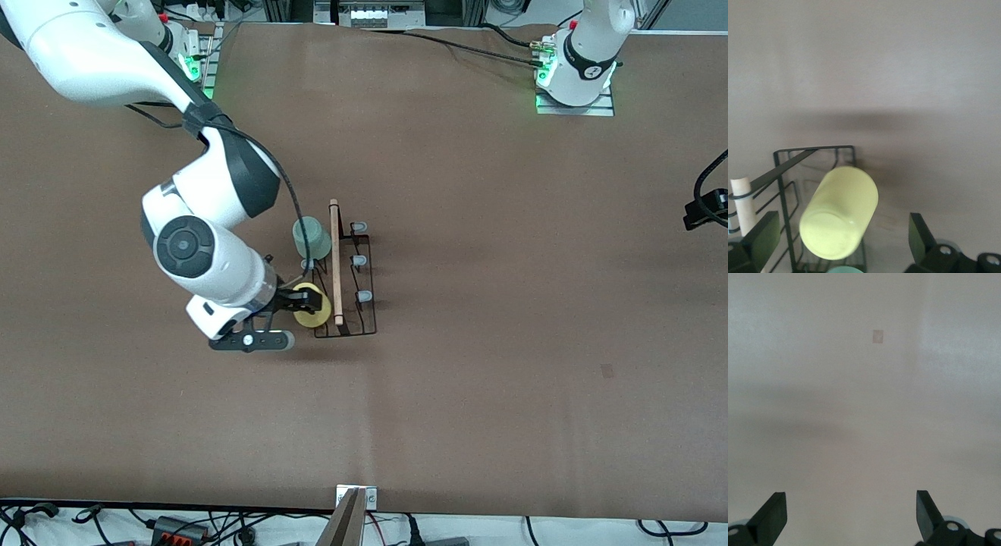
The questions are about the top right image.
For the fingers to line up with the yellow cup at pixel (842, 239), the hand should shift 0.006 m to the left.
The gripper's remaining advance to be level with the yellow cup at pixel (842, 239) is 0.029 m.
To point right at the yellow cup at pixel (842, 239), the image-frame shift for the gripper is down.
